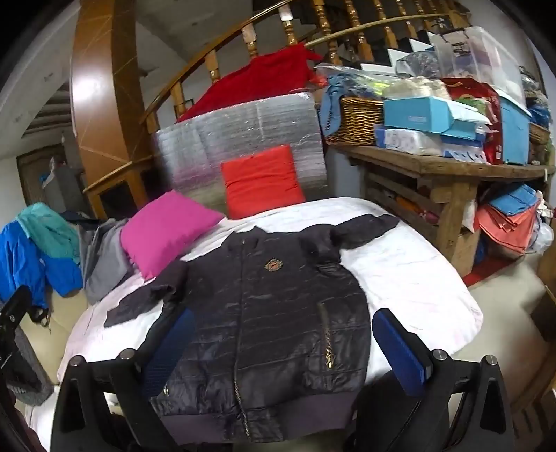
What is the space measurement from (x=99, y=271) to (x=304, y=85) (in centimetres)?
139.8

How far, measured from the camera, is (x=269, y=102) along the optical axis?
1070 millimetres

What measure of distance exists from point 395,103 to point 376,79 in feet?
0.731

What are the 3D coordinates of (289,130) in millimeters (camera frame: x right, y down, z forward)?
(66, -552, 1145)

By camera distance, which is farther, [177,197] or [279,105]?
[279,105]

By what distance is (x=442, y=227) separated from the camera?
1.830ft

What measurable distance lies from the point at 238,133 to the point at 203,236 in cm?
64.4

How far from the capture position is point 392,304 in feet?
1.327

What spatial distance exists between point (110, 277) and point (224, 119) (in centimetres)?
100.2

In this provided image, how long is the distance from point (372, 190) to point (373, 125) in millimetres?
529

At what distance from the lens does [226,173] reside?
3.862 feet

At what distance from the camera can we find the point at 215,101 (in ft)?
3.476

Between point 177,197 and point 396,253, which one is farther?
point 177,197

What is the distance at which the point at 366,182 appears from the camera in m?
1.240

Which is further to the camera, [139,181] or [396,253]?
[139,181]

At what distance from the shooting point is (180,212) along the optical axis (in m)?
0.805

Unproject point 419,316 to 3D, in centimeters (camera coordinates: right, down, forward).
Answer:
(31.2, 19.1, 35.9)

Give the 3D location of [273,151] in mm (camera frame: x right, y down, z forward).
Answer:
(-24, -434, 1191)

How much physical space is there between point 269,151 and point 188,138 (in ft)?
1.631

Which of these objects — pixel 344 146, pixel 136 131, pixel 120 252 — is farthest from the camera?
pixel 136 131

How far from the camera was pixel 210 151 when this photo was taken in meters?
1.173

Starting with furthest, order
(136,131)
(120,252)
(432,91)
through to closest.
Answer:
(136,131), (120,252), (432,91)

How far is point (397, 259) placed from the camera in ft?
1.779
